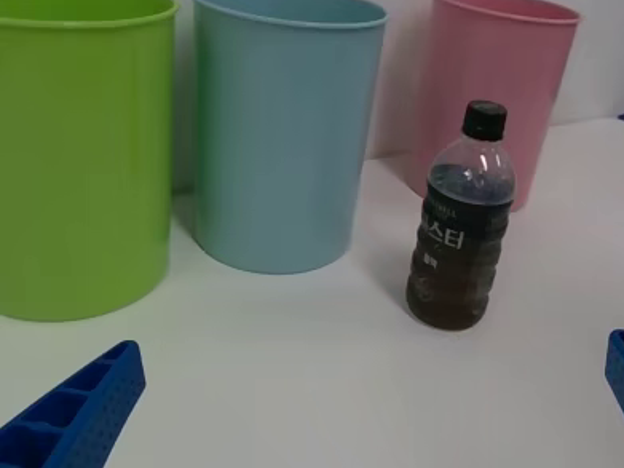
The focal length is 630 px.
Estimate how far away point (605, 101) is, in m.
0.999
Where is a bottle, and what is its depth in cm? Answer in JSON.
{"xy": [469, 197], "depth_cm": 43.1}
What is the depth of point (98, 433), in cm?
12.1
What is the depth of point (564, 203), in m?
0.712
